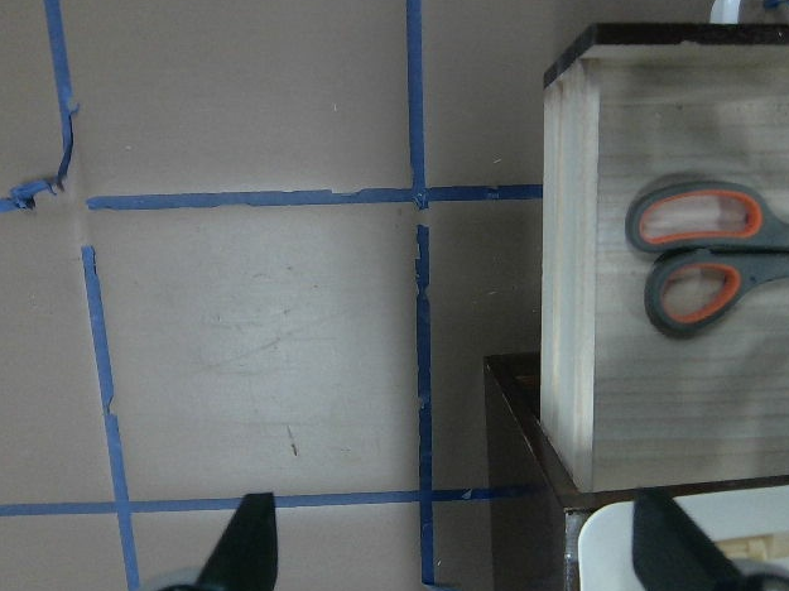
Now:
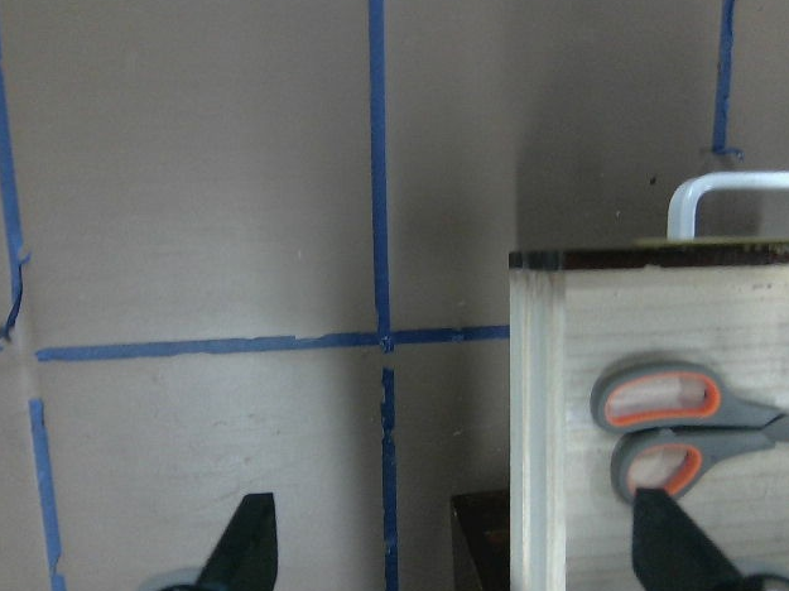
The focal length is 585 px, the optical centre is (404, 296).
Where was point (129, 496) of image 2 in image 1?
[175, 345]
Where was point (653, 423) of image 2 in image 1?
[690, 243]
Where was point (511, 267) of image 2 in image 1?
[546, 86]
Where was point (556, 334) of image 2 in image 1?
[590, 125]
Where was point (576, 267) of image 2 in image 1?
[609, 42]
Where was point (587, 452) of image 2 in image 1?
[621, 274]
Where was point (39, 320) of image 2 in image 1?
[89, 169]
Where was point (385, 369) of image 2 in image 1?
[420, 226]
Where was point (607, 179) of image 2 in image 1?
hidden
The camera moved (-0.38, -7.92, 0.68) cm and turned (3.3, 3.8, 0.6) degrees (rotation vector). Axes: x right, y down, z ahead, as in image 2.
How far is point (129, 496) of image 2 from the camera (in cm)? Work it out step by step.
In image 1: (175, 345)
Lens distortion: small
Corrected for the turn = (175, 345) rotated by (-3.3, -3.8, -0.6) degrees = (128, 384)
Shift in y = 384 - 496 = -112 px
Pixels from centre = 384 - 296 = 88 px
Depth = (focal length * move down - pixels from centre * move ahead) / shift = (585 * (-7.92) - 88 * 0.68) / (-112) = (-4633.2 - 59.84) / (-112) = -4693.04 / (-112) = 41.9 cm
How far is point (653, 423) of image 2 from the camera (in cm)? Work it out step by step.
In image 1: (690, 243)
Lens distortion: small
Corrected for the turn = (690, 243) rotated by (-3.3, -3.8, -0.6) degrees = (642, 275)
Shift in y = 275 - 423 = -148 px
Pixels from centre = 275 - 296 = -21 px
Depth = (focal length * move down - pixels from centre * move ahead) / shift = (585 * (-7.92) - (-21) * 0.68) / (-148) = (-4633.2 - (-14.28)) / (-148) = -4618.92 / (-148) = 31.2 cm
